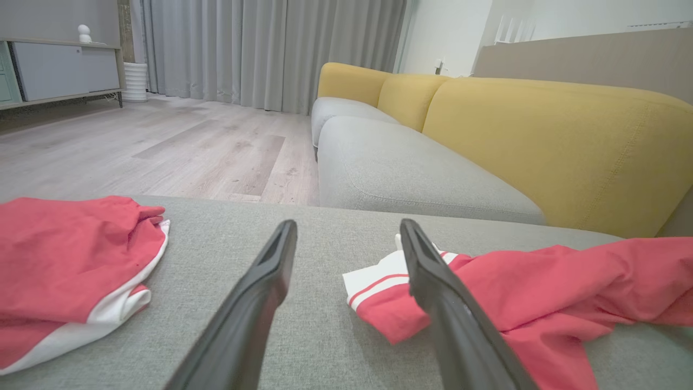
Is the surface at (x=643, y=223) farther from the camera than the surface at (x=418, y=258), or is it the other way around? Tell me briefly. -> It would be the surface at (x=643, y=223).
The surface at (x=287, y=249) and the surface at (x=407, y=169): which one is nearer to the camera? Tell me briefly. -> The surface at (x=287, y=249) is in front.
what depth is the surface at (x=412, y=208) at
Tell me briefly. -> Roughly 60.2cm.
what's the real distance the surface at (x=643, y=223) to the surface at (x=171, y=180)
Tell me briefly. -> 169.4cm or so.
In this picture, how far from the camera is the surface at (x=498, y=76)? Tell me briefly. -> It's 145.8cm away.
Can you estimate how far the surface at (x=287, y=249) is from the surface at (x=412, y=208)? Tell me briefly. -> Best guess: 53.8cm.
